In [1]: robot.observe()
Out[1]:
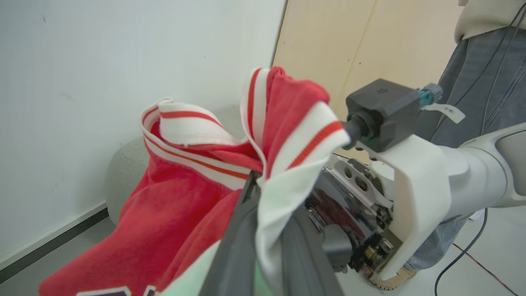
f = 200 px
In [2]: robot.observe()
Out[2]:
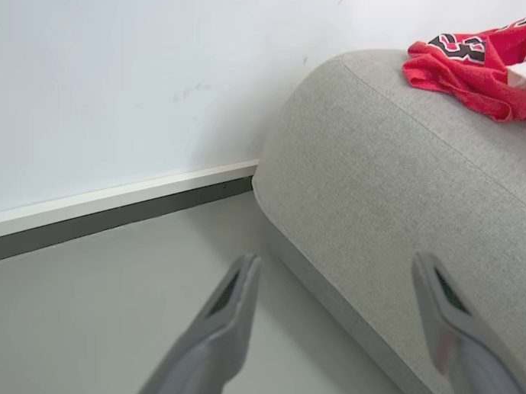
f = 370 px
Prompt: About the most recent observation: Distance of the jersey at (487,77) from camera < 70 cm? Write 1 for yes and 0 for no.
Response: 1

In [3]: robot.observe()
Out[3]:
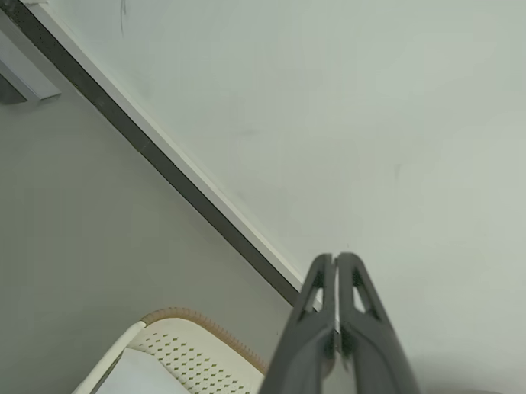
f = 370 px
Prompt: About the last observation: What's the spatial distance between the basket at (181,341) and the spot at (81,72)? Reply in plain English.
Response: Somewhere around 51.6 cm.

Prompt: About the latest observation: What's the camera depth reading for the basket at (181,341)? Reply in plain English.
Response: It's about 47.2 cm away.

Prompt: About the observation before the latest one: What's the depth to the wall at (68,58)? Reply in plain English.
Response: 39.8 cm from the camera.

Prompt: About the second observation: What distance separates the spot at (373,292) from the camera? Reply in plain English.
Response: The spot at (373,292) sits about 41.0 cm away.

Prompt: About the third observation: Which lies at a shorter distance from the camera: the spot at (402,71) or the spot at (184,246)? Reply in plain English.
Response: The closer one is the spot at (402,71).

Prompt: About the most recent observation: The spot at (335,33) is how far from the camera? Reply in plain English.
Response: Estimated at 55.6 cm.

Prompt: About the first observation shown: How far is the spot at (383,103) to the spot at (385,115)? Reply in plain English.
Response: Around 0.9 cm, point to point.

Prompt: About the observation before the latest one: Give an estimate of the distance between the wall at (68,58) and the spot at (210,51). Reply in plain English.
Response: About 15.9 cm.

